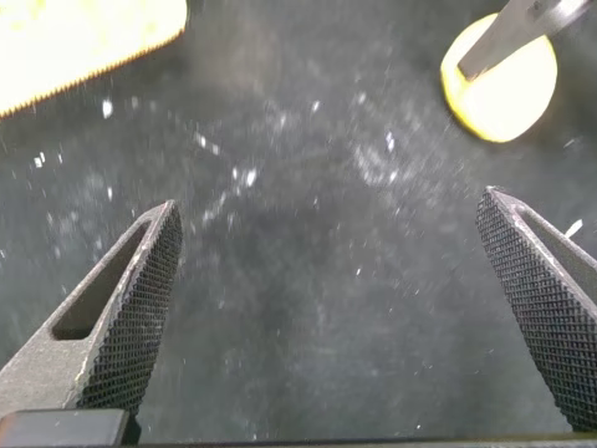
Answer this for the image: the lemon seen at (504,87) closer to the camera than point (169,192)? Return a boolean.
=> false
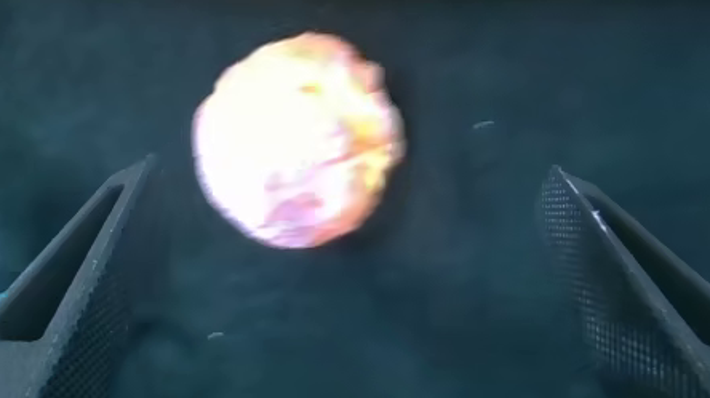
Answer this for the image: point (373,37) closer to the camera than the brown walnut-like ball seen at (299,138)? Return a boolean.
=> false
